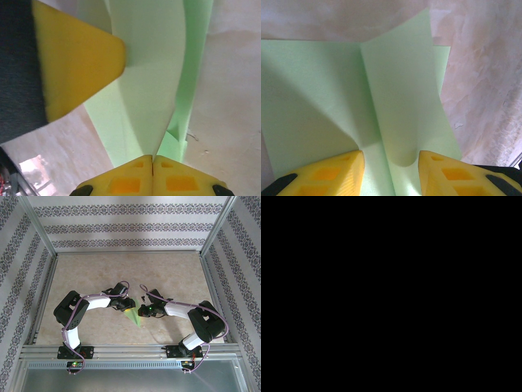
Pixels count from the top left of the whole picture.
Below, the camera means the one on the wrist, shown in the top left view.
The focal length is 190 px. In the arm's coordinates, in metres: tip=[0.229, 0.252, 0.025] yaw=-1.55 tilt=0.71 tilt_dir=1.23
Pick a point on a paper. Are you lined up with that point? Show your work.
Paper: pixel (146, 69)
Spot straight below the gripper: (167, 153)
Gap right in the picture ≈ -0.014 m
Gap up in the picture ≈ 0.045 m
Picture right, in the arm's axes = (cos(yaw), sin(yaw)) = (cos(-1.55), sin(-1.55)) = (0.021, -1.000)
Picture up, in the arm's axes = (-sin(yaw), cos(yaw)) = (1.000, 0.021)
Move = gap right × picture right + gap up × picture up = -0.014 × (0.021, -1.000) + 0.045 × (1.000, 0.021) = (0.045, 0.015) m
Target = tip + move = (0.229, 0.252) + (0.045, 0.015) = (0.274, 0.267) m
Distance to move = √(0.045² + 0.015²) = 0.047 m
Lined up (within 0.02 m)? 0.047 ≥ 0.02, so no
